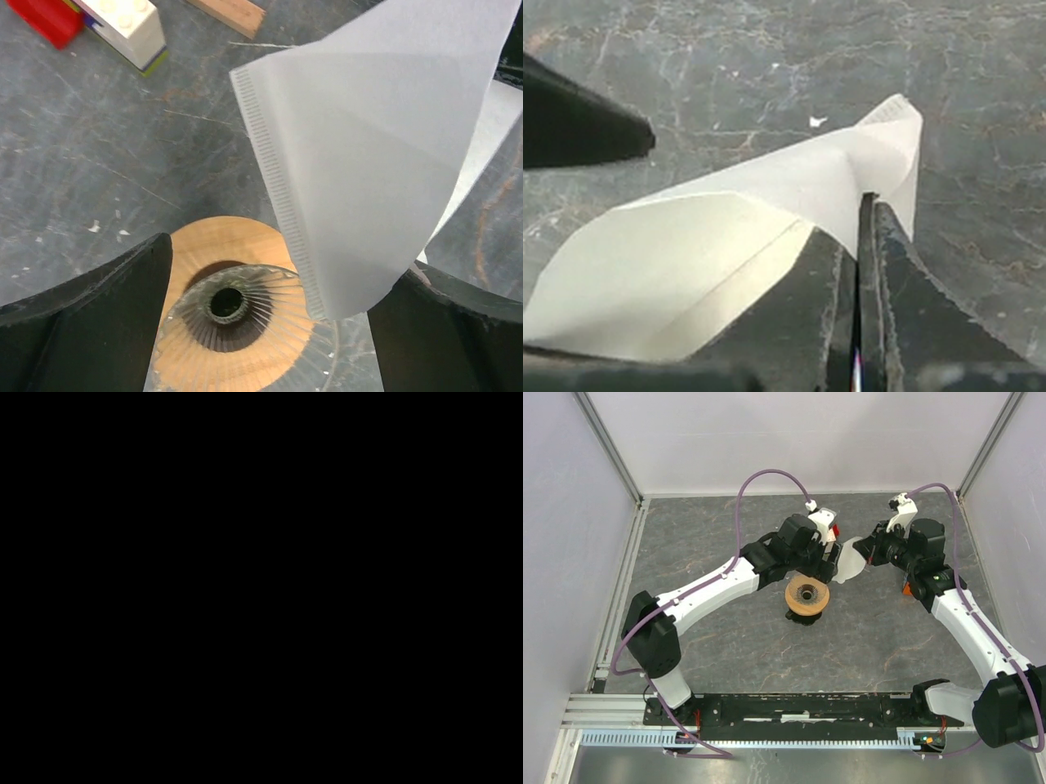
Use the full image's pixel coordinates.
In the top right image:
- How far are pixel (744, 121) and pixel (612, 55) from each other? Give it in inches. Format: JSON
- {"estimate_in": 5}
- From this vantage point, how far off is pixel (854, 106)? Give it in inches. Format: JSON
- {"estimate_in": 17}
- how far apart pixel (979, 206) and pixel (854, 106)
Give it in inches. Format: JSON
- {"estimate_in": 4}
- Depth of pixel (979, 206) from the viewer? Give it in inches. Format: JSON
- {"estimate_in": 15}
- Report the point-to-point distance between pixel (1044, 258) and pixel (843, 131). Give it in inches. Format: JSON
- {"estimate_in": 4}
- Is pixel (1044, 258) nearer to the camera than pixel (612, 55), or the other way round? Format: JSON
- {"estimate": "pixel (1044, 258)"}
